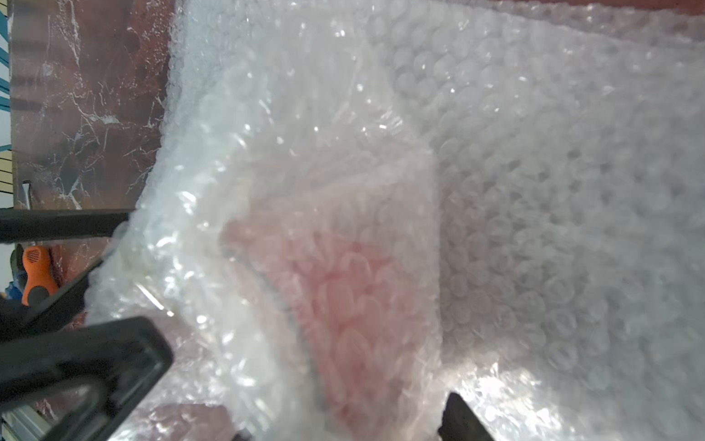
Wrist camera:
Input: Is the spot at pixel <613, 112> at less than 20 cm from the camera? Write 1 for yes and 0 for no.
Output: 1
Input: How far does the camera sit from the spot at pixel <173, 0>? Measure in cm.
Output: 24.9
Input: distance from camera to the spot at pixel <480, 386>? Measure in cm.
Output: 13.1
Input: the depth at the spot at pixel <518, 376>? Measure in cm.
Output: 12.4
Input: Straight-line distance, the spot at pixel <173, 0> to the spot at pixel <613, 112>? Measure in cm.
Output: 29.9
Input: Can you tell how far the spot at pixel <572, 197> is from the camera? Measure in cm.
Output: 11.4
